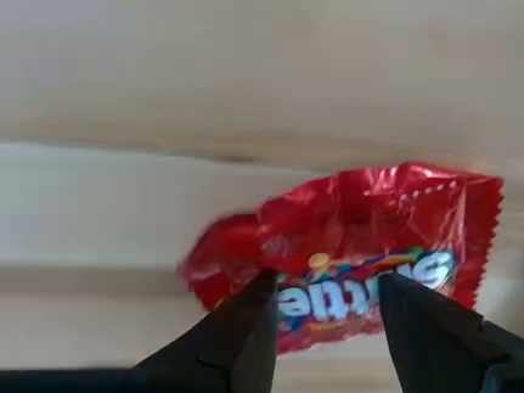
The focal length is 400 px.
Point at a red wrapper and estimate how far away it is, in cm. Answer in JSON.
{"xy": [371, 220], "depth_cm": 10.5}
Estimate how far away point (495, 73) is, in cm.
8.6
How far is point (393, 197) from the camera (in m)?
0.102
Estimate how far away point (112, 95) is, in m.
0.079
